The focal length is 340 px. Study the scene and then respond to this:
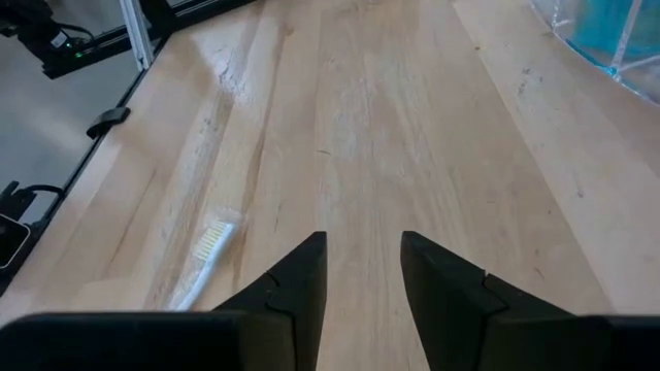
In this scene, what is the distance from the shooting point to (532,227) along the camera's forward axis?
169 mm

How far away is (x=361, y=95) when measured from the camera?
286mm

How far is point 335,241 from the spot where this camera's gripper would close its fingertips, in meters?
0.096

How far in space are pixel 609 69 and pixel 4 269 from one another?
0.485 m

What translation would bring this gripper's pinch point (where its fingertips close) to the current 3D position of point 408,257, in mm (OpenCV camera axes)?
(12, 2, -13)

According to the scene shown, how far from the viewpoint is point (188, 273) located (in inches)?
8.89

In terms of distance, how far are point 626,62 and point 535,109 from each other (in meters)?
0.056

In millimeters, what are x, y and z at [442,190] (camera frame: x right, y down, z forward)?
(67, 2, 201)

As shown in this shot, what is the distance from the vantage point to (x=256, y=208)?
0.797 feet

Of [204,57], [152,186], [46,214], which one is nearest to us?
[152,186]

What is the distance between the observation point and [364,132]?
0.255m

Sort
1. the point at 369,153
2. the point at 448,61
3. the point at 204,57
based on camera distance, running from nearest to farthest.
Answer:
the point at 369,153 < the point at 448,61 < the point at 204,57

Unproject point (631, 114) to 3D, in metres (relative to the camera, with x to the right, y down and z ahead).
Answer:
(0.172, -0.041, 0.190)

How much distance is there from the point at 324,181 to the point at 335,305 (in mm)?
89

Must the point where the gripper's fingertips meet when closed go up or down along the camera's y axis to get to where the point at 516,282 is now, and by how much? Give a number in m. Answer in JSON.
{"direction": "down", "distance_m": 0.027}

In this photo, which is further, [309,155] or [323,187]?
[309,155]

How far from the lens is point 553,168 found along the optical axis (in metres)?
0.185

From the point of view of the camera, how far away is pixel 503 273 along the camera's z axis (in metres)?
0.161

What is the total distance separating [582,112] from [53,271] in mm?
410

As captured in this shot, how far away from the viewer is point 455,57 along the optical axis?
275 millimetres

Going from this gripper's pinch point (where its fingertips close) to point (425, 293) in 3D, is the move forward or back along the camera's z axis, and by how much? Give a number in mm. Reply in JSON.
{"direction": "back", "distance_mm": 25}

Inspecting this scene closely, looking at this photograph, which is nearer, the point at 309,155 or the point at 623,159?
the point at 623,159

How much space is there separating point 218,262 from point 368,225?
104 millimetres

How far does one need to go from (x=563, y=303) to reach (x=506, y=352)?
0.120m

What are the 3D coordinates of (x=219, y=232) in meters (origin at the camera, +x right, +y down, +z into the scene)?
(-0.075, 0.031, 0.224)

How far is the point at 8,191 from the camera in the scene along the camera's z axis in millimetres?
311

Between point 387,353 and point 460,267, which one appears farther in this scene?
point 387,353
